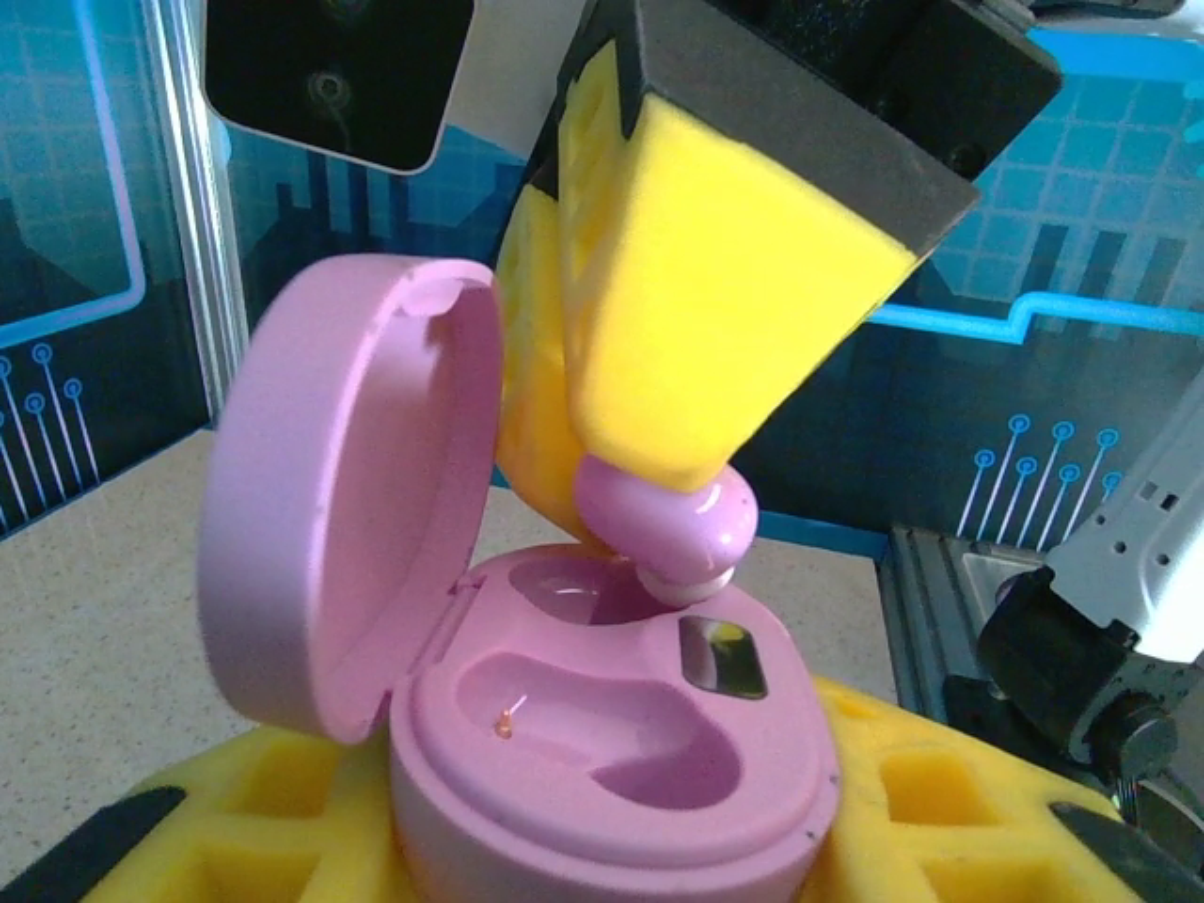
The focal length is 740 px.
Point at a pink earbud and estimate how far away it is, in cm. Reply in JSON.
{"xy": [661, 522], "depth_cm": 7.6}
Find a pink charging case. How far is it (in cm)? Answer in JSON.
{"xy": [602, 744], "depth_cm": 6.5}
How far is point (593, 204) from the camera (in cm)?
8.3
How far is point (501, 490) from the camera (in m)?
0.72
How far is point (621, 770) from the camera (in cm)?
6.3
